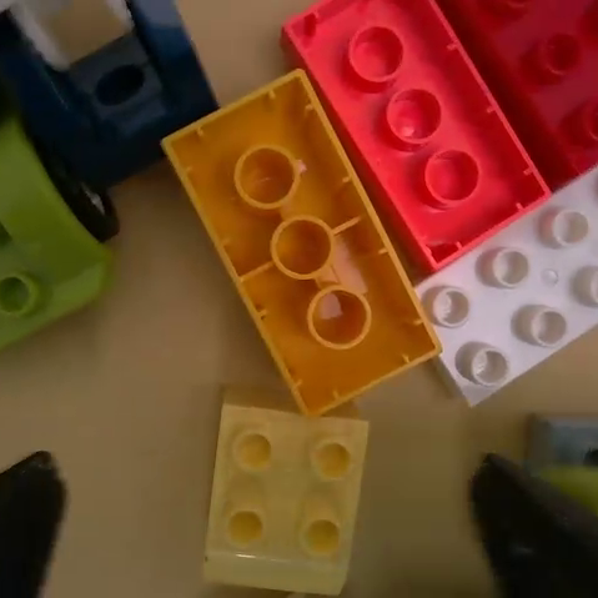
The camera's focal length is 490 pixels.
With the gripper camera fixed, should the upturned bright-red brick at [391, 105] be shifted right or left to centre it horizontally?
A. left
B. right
A.
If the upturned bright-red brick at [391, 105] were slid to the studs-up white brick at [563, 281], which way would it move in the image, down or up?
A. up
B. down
B.
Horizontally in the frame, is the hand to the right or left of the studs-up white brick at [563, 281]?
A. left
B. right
A.
